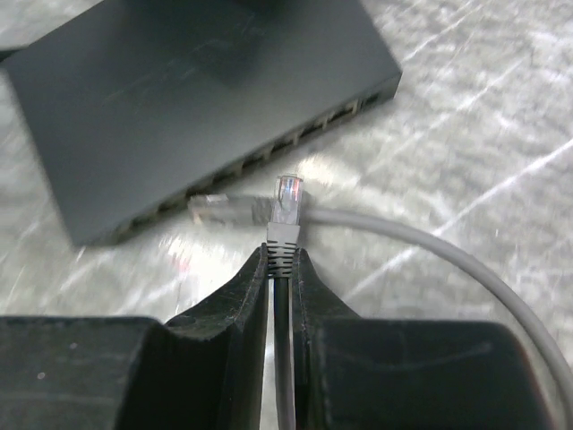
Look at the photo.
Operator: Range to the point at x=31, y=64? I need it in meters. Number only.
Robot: 0.164
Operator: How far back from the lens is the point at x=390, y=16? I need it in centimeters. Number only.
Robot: 16.9
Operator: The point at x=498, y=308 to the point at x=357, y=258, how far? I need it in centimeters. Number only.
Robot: 6.3
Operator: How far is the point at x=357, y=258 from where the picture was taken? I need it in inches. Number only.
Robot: 6.3
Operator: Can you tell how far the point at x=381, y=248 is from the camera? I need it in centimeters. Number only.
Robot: 15.9
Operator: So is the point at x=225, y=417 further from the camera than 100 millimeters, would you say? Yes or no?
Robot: no
